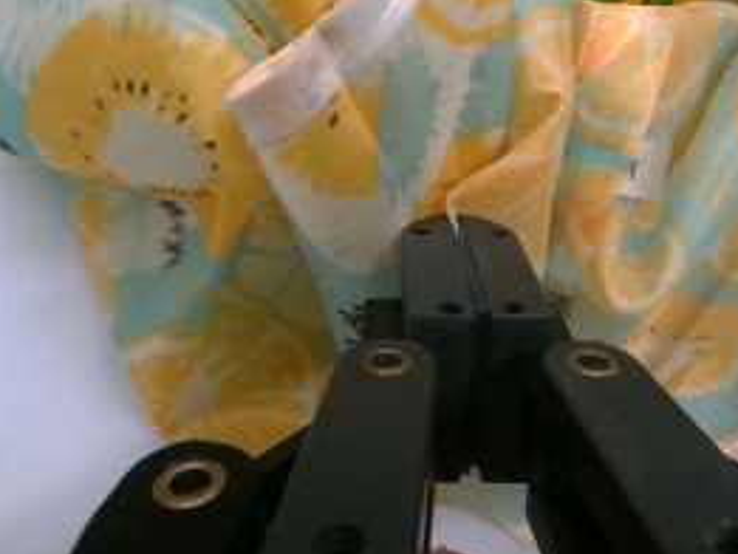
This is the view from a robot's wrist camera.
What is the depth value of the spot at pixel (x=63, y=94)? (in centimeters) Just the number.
10.2
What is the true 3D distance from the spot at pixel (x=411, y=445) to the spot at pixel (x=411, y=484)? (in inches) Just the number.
0.2
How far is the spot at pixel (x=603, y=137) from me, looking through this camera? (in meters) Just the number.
0.124
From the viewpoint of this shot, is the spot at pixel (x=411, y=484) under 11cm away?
Yes.
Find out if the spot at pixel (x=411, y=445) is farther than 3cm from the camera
Yes.
